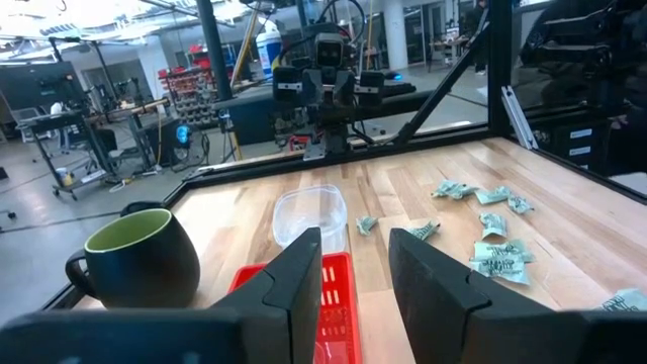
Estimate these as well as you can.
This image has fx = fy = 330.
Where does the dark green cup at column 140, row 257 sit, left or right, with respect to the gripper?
Pretty sure it's left.
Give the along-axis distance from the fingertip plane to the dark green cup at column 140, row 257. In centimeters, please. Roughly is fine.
17cm more.
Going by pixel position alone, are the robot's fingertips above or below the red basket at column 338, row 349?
In the photo, the robot's fingertips are above the red basket at column 338, row 349.
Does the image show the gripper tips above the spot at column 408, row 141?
No.
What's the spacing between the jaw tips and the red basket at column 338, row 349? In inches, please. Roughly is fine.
About 6in from the red basket at column 338, row 349.
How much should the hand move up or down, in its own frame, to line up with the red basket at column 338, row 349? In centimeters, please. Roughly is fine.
Shift 14cm down.
